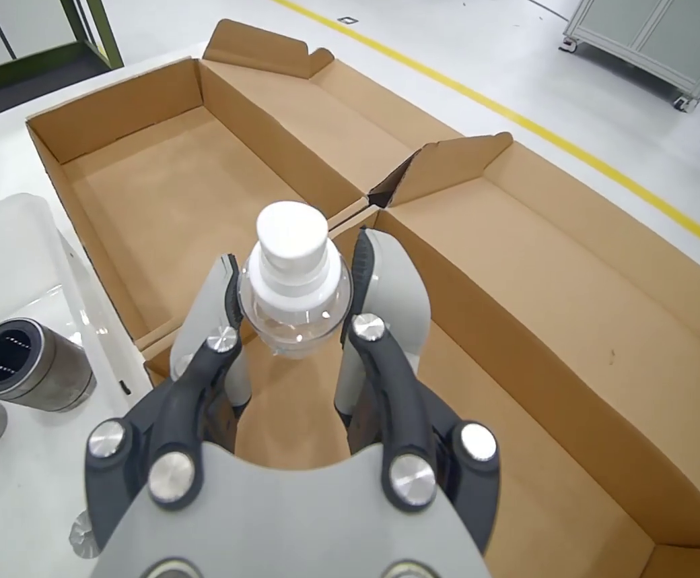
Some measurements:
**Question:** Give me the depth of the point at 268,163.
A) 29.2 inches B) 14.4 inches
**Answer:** B

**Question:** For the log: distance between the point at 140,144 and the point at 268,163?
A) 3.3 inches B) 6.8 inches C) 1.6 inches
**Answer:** B

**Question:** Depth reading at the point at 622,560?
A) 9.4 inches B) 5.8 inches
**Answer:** A

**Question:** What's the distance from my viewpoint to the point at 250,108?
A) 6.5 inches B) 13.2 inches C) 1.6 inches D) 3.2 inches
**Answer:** B

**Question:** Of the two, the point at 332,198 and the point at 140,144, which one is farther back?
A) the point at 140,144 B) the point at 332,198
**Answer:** A

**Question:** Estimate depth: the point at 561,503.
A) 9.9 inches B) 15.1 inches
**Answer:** A

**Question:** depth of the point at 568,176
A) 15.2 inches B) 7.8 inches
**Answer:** A

